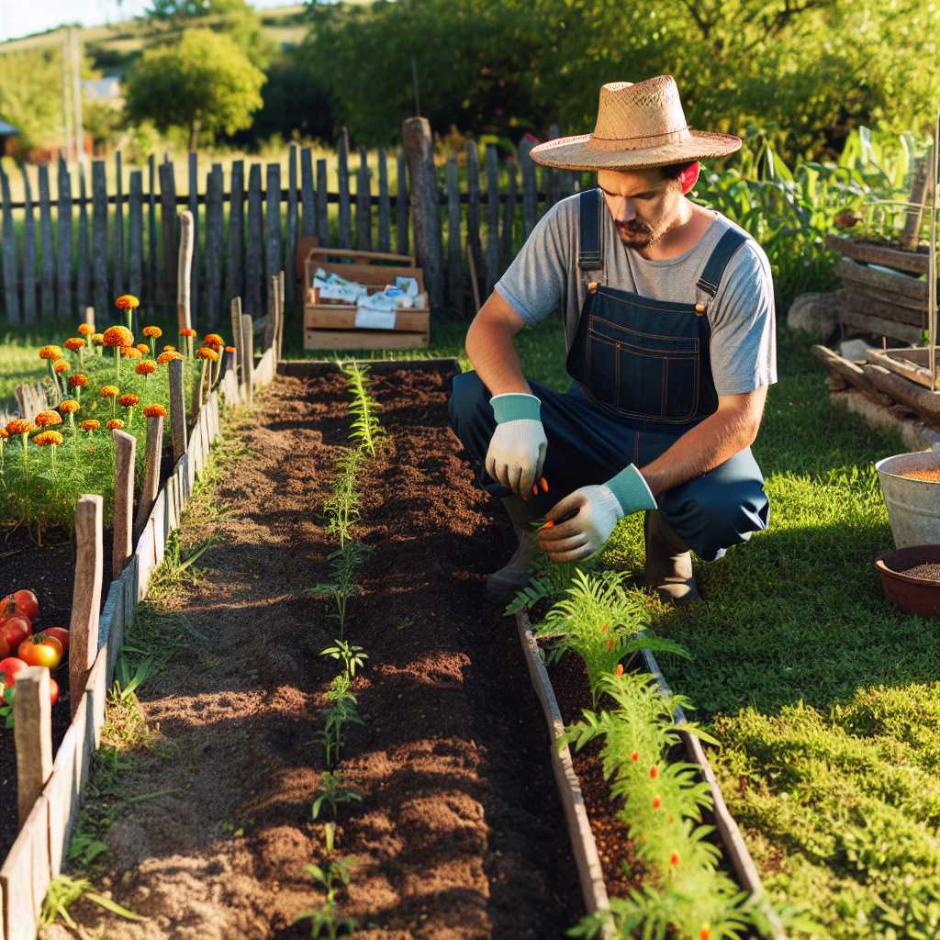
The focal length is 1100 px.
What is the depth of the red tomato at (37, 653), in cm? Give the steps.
Edges: (17, 651), (63, 651)
Real size ≈ 12.0 cm
Size in pixels = 63 - 17 = 46 px
Distance = focal length * real size / size in pixels = 1100 * 12.0 / 46 = 287.0 cm
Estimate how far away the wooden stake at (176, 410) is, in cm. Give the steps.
Edges: (175, 358), (180, 458)
Real size ≈ 36.3 cm
Size in pixels = sqrt((180 - 175)^2 + (458 - 358)^2) = 100 px
Distance = focal length * real size / size in pixels = 1100 * 36.3 / 100 = 399.3 cm
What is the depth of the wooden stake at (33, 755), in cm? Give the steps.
Edges: (20, 671), (26, 820)
Real size ≈ 28.6 cm
Size in pixels = sqrt((26 - 20)^2 + (820 - 671)^2) = 149 px
Distance = focal length * real size / size in pixels = 1100 * 28.6 / 149 = 211.1 cm
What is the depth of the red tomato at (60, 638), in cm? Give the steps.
Edges: (44, 629), (67, 650)
Real size ≈ 8.6 cm
Size in pixels = sqrt((67 - 44)^2 + (650 - 629)^2) = 31 px
Distance = focal length * real size / size in pixels = 1100 * 8.6 / 31 = 305.2 cm
